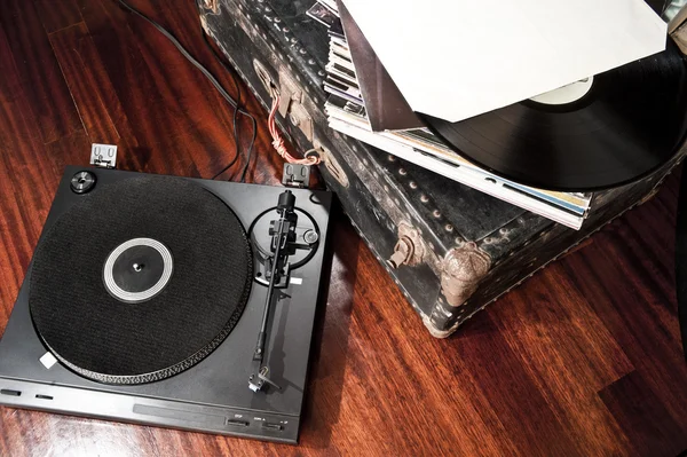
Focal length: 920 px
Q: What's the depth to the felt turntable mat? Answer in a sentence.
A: The felt turntable mat lies at roughly 116.6 cm from the camera.
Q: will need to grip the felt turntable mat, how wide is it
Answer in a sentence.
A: The real-world width of the felt turntable mat is close to 29.5 cm.
